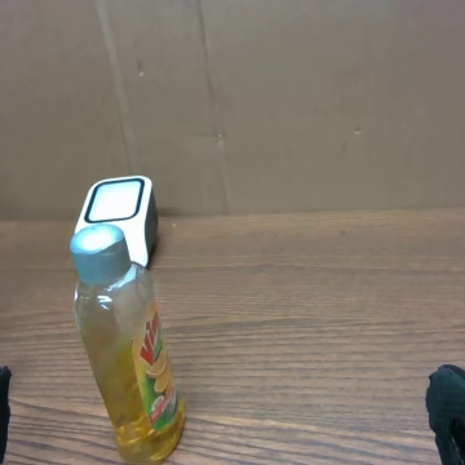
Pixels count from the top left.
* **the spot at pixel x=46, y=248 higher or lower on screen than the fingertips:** higher
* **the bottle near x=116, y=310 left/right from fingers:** left: 2.6 inches
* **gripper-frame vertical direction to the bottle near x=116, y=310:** down
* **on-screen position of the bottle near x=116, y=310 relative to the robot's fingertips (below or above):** above
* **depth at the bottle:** 9.5 inches
